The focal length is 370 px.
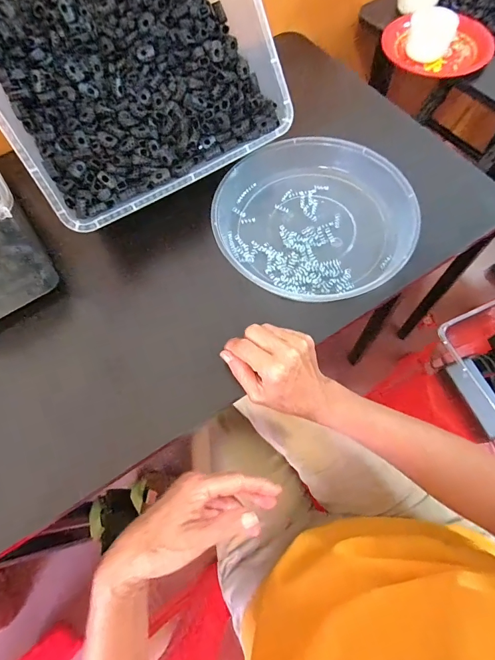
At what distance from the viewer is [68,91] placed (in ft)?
1.396

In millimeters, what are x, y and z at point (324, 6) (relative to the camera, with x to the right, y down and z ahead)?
(153, -642, 711)

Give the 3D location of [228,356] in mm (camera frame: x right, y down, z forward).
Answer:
(-18, 26, 374)

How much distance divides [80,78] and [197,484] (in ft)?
1.533

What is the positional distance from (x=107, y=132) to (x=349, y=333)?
0.943 m

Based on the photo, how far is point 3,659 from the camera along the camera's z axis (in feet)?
3.223

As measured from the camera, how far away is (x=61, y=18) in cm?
41.8

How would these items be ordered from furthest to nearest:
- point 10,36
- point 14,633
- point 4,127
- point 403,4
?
point 14,633
point 403,4
point 10,36
point 4,127

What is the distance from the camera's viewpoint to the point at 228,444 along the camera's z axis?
1.855 ft

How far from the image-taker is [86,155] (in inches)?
16.28

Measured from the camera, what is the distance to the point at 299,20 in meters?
0.731

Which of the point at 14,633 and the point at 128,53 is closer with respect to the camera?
the point at 128,53

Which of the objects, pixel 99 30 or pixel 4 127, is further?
pixel 99 30

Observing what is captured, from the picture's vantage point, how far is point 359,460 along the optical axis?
42.3 centimetres

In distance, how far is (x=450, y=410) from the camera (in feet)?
2.083

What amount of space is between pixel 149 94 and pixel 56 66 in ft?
0.345

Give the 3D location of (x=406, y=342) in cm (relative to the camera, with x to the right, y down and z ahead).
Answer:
(52.3, 4.0, 119.8)

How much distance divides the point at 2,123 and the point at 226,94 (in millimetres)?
241

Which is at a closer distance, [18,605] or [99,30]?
[99,30]

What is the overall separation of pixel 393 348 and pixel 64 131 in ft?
3.578

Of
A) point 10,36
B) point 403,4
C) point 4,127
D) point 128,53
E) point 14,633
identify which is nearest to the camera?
point 4,127

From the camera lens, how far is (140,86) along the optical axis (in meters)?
0.444

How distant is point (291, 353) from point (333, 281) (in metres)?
0.125
